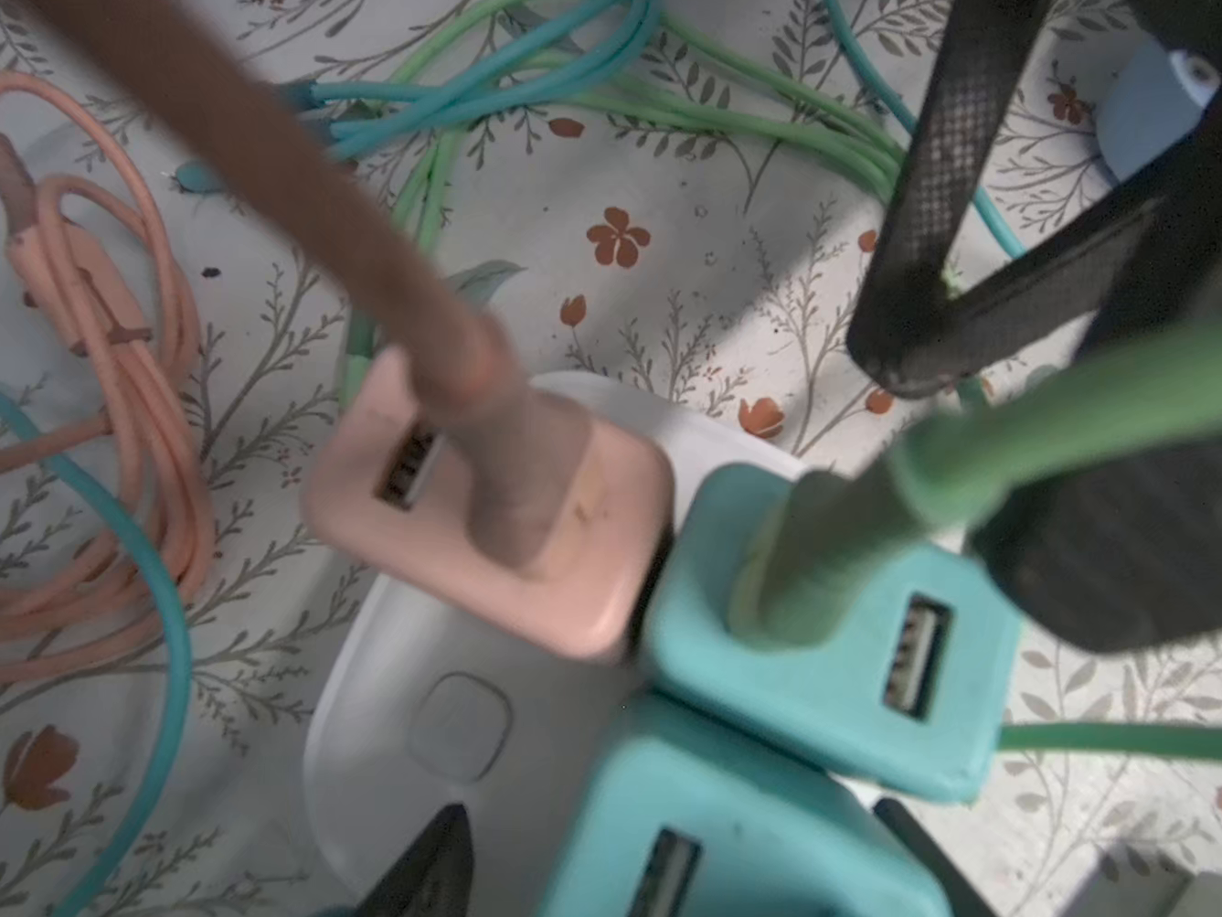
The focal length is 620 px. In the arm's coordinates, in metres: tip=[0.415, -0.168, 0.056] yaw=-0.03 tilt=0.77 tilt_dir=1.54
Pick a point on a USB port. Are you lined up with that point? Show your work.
USB port: pixel (658, 901)
Spot straight below the gripper: (662, 841)
Offset right in the image ~ 0.000 m
Offset up in the image ~ 0.001 m
Image right, in the arm's axes = (cos(yaw), sin(yaw)) = (cos(-0.03), sin(-0.03)) = (1.000, -0.030)
Image up, in the arm's axes = (-sin(yaw), cos(yaw)) = (0.030, 1.000)
Move = offset right * image right + offset up * image up = 0.000 * (1.000, -0.030) + 0.001 * (0.030, 1.000) = (0.000, 0.001) m
Target = tip + move = (0.415, -0.168) + (0.000, 0.001) = (0.415, -0.167) m
Distance to move = sqrt(0.000**2 + 0.001**2) = 0.001 m
Lined up (within 0.02 m)? 0.001 < 0.02, so yes
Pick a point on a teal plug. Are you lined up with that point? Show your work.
Teal plug: pixel (738, 888)
Spot straight below the gripper: (662, 841)
Offset right in the image ~ 0.008 m
Offset up in the image ~ 0.002 m
Image right, in the arm's axes = (cos(yaw), sin(yaw)) = (cos(-0.03), sin(-0.03)) = (1.000, -0.030)
Image up, in the arm's axes = (-sin(yaw), cos(yaw)) = (0.030, 1.000)
Move = offset right * image right + offset up * image up = 0.008 * (1.000, -0.030) + 0.002 * (0.030, 1.000) = (0.008, 0.002) m
Target = tip + move = (0.415, -0.168) + (0.008, 0.002) = (0.423, -0.166) m
Distance to move = sqrt(0.008**2 + 0.002**2) = 0.008 m
Lined up (within 0.02 m)? 0.008 < 0.02, so yes
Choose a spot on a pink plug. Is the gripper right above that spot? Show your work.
Pink plug: pixel (569, 591)
Spot straight below the gripper: (662, 841)
Offset right in the image ~ -0.010 m
Offset up in the image ~ 0.030 m
Image right, in the arm's axes = (cos(yaw), sin(yaw)) = (cos(-0.03), sin(-0.03)) = (1.000, -0.030)
Image up, in the arm's axes = (-sin(yaw), cos(yaw)) = (0.030, 1.000)
Move = offset right * image right + offset up * image up = -0.010 * (1.000, -0.030) + 0.030 * (0.030, 1.000) = (-0.009, 0.030) m
Target = tip + move = (0.415, -0.168) + (-0.009, 0.030) = (0.406, -0.138) m
Distance to move = sqrt((-0.009)**2 + 0.030**2) = 0.031 m
Lined up (within 0.02 m)? 0.031 >= 0.02, so no
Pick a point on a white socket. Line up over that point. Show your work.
White socket: pixel (379, 658)
Spot straight below the gripper: (662, 841)
Offset right in the image ~ -0.049 m
Offset up in the image ~ 0.026 m
Image right, in the arm's axes = (cos(yaw), sin(yaw)) = (cos(-0.03), sin(-0.03)) = (1.000, -0.030)
Image up, in the arm's axes = (-sin(yaw), cos(yaw)) = (0.030, 1.000)
Move = offset right * image right + offset up * image up = -0.049 * (1.000, -0.030) + 0.026 * (0.030, 1.000) = (-0.048, 0.027) m
Target = tip + move = (0.415, -0.168) + (-0.048, 0.027) = (0.367, -0.141) m
Distance to move = sqrt((-0.048)**2 + 0.027**2) = 0.055 m
Lined up already (within 0.02 m)? 0.055 >= 0.02, so no
